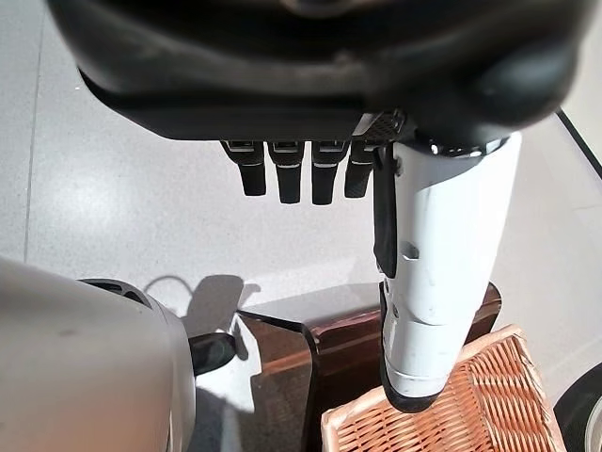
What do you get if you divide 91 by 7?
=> Dividing 91 by 7 gives 13.
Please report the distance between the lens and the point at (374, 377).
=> 0.310 m
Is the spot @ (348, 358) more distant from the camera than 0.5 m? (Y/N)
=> N
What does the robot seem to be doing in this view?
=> The robot hand seems to be hovering over a table with objects on it, perhaps about to reach for one.
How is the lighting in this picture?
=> The light is bright and harsh, with strong shadows and some glare on the pale surface.
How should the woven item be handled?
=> Hold it gently by its rim.
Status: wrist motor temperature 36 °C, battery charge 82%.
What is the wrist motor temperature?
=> 36 °C
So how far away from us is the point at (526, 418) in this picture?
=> 0.317 m
